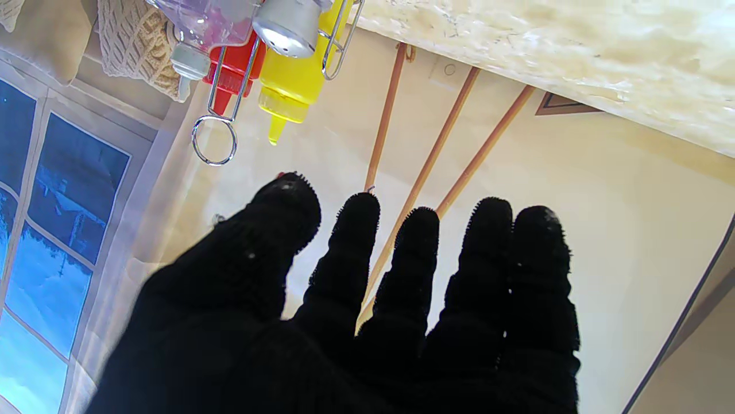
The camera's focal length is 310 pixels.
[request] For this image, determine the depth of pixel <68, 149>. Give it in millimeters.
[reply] Around 577 mm.
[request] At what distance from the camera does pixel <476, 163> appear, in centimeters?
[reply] Pixel <476, 163> sits about 39.7 cm away.
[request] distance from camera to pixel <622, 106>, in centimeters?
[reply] 30.1 cm or so.
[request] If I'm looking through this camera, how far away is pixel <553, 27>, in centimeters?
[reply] Depth: 22.2 cm.
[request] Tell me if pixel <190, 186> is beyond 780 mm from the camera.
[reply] No.
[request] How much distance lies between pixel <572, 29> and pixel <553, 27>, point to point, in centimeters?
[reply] I'd say 1.3 cm.
